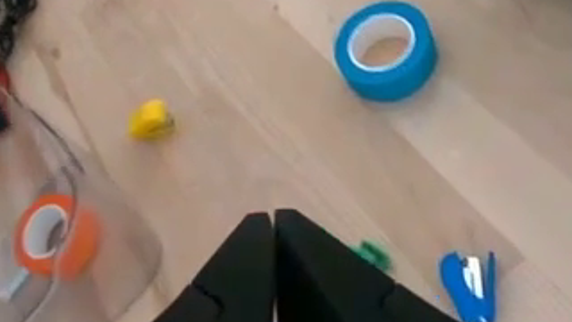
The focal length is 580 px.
- From the camera, how far is the surface at x=168, y=195?
[A] 42.5 centimeters
[B] 29.0 centimeters
[C] 62.5 centimeters
- [A]
- How much farther from the camera is the surface at x=122, y=247 than the surface at x=569, y=190?
[A] 9.8 centimeters
[B] 19.9 centimeters
- [A]
- Need the closer of the surface at x=197, y=258 and the surface at x=143, y=20 to the camera.
[A] the surface at x=143, y=20
[B] the surface at x=197, y=258
- [B]
- How far is the surface at x=211, y=63 from where the picture was taken?
[A] 45.8 centimeters
[B] 13.7 centimeters
[C] 25.1 centimeters
[D] 7.5 centimeters
- [A]
- How far is the surface at x=15, y=190 from me, looking through this camera?
[A] 85.0 centimeters
[B] 49.2 centimeters
- [B]
